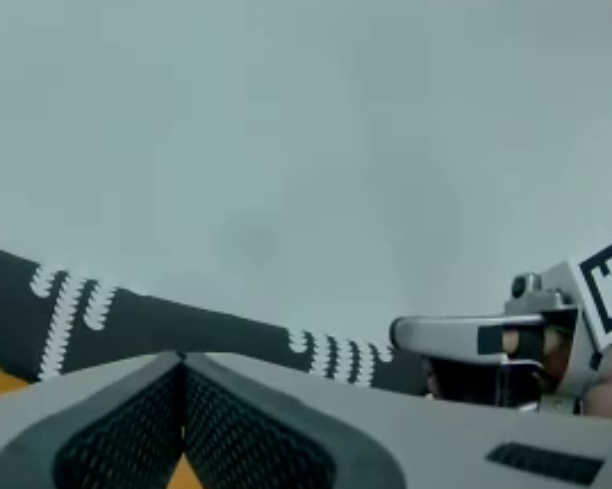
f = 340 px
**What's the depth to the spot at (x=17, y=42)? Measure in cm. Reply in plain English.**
The spot at (x=17, y=42) appears at a camera distance of 44.1 centimeters.

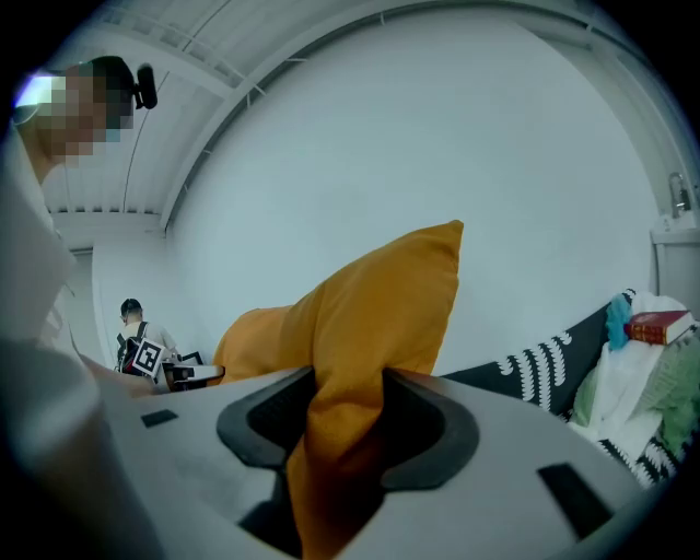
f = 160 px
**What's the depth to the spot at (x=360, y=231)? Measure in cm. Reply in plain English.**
The spot at (x=360, y=231) appears at a camera distance of 58.5 centimeters.

